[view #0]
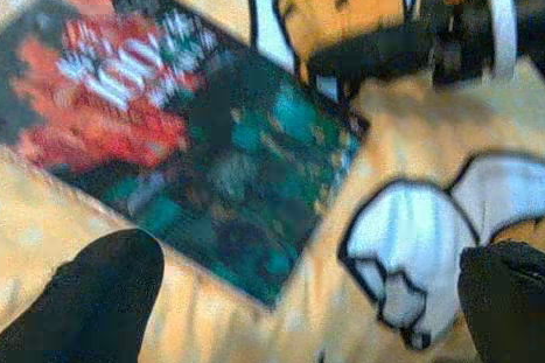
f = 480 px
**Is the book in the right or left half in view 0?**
Left

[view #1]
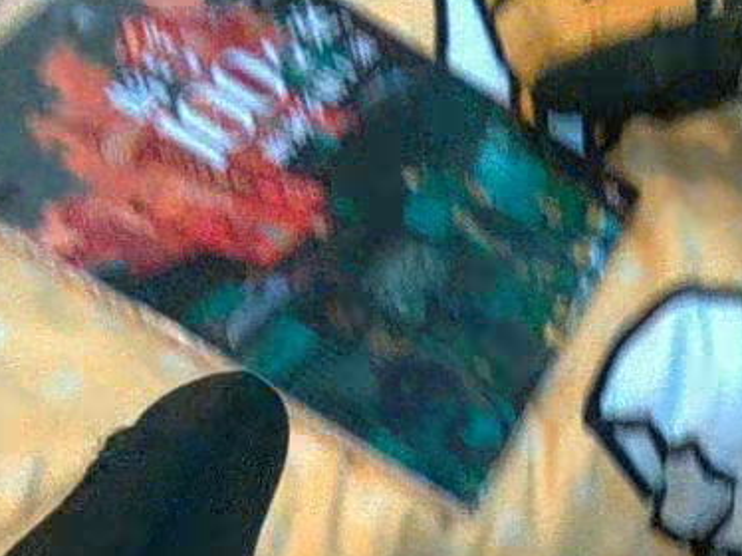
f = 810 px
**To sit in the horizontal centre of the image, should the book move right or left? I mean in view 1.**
Right

